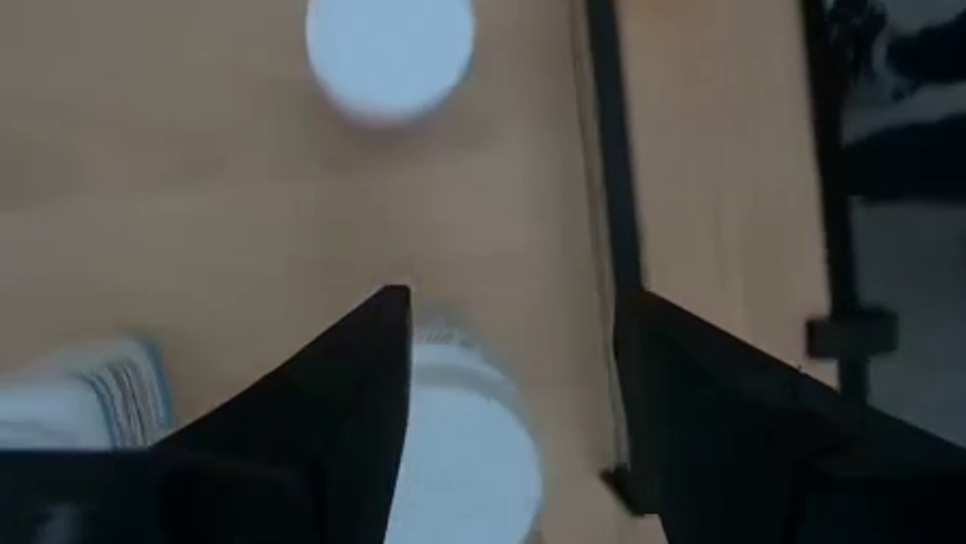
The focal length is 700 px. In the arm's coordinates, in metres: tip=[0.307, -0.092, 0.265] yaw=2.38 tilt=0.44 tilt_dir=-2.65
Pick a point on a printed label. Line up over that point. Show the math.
Printed label: pixel (61, 401)
Going straight down, the gripper lands at: (437, 285)
Offset right in the picture ≈ -0.091 m
Offset up in the picture ≈ -0.020 m
Picture right, in the arm's axes = (cos(yaw), sin(yaw)) = (cos(2.38), sin(2.38)) = (-0.724, 0.690)
Picture up, in the arm's axes = (-sin(yaw), cos(yaw)) = (-0.690, -0.724)
Move = offset right * picture right + offset up * picture up = -0.091 * (-0.724, 0.690) + (-0.020) * (-0.690, -0.724) = (0.080, -0.048) m
Goal = tip + move = (0.307, -0.092) + (0.080, -0.048) = (0.387, -0.140) m
Length of the move = sqrt(0.080^2 + (-0.048)^2) = 0.093 m
Lined up before the move (within 0.02 m)? 0.093 >= 0.02, so no
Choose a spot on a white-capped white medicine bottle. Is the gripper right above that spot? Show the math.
White-capped white medicine bottle: pixel (468, 467)
Going straight down, the gripper lands at: (437, 285)
Offset right in the picture ≈ -0.003 m
Offset up in the picture ≈ -0.036 m
Picture right, in the arm's axes = (cos(yaw), sin(yaw)) = (cos(2.38), sin(2.38)) = (-0.724, 0.690)
Picture up, in the arm's axes = (-sin(yaw), cos(yaw)) = (-0.690, -0.724)
Move = offset right * picture right + offset up * picture up = -0.003 * (-0.724, 0.690) + (-0.036) * (-0.690, -0.724) = (0.027, 0.024) m
Goal = tip + move = (0.307, -0.092) + (0.027, 0.024) = (0.334, -0.068) m
Length of the move = sqrt(0.027^2 + 0.024^2) = 0.036 m
Lined up (within 0.02 m)? 0.036 >= 0.02, so no
